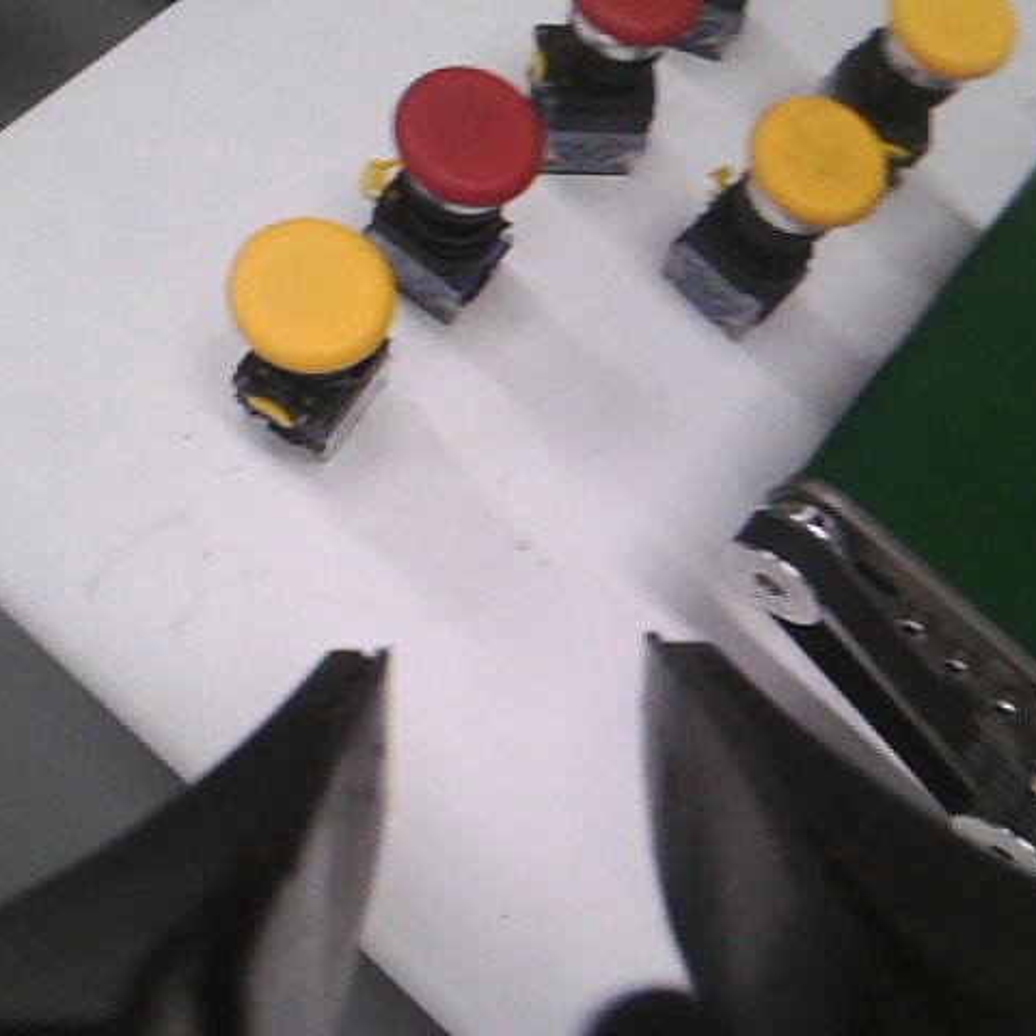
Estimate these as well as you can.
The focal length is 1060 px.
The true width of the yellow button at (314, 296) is 3.7 cm.
